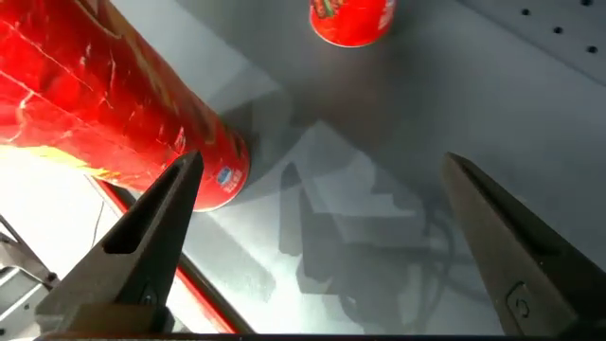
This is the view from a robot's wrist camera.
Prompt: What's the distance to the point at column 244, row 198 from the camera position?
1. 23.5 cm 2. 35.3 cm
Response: 1. 23.5 cm

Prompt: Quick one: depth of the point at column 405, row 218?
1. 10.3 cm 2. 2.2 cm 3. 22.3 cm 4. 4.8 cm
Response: 3. 22.3 cm

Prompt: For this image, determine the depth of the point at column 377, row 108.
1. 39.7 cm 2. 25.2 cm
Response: 2. 25.2 cm

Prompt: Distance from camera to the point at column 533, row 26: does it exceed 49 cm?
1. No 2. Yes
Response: 1. No

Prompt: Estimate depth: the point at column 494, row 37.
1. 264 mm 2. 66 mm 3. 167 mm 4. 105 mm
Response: 1. 264 mm

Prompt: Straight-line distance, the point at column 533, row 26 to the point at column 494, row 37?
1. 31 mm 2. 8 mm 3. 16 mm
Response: 1. 31 mm

